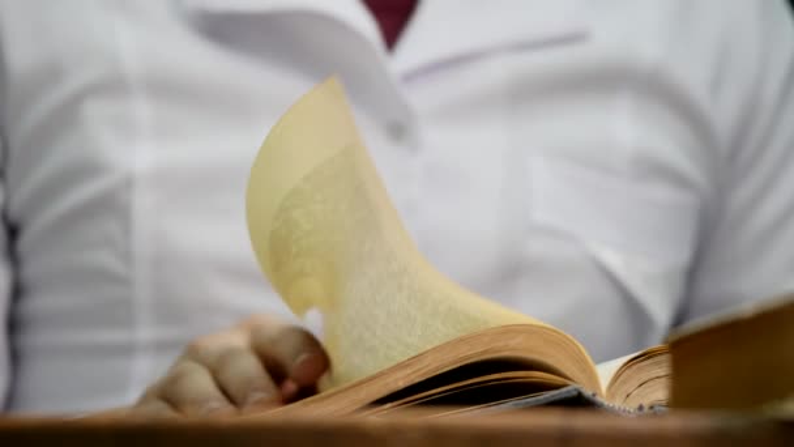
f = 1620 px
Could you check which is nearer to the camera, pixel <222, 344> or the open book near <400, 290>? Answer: the open book near <400, 290>
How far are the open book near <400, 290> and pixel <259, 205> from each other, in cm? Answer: 8.1 cm
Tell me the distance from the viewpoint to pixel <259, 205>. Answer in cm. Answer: 79.6 cm
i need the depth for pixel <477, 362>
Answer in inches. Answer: 27.3 in
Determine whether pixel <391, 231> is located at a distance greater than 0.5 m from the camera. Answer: yes
